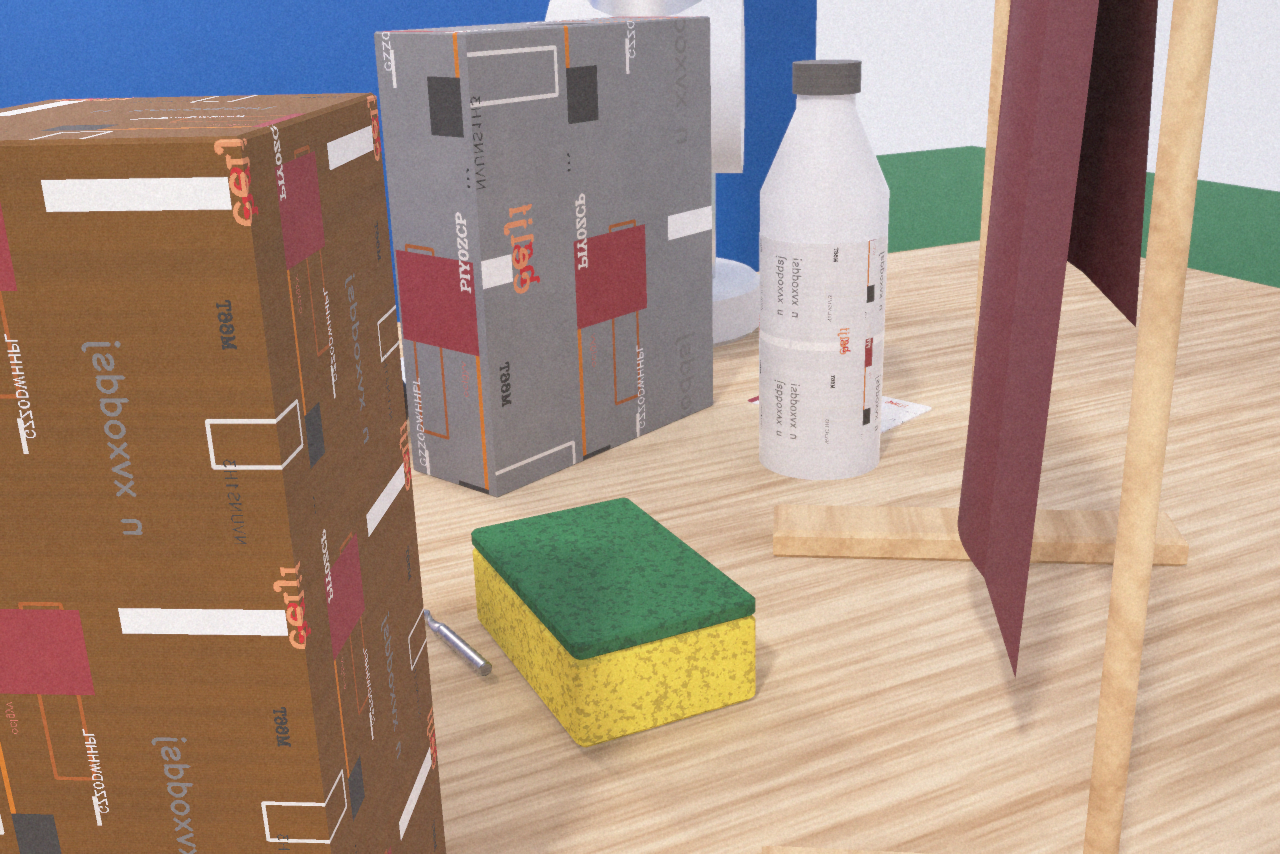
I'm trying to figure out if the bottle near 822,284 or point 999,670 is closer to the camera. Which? Point 999,670.
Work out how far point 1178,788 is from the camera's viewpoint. Approx. 366 mm.
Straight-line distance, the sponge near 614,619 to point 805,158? Approx. 253 mm.
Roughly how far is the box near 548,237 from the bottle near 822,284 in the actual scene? Approx. 124 mm.
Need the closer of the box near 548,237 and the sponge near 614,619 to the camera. The sponge.
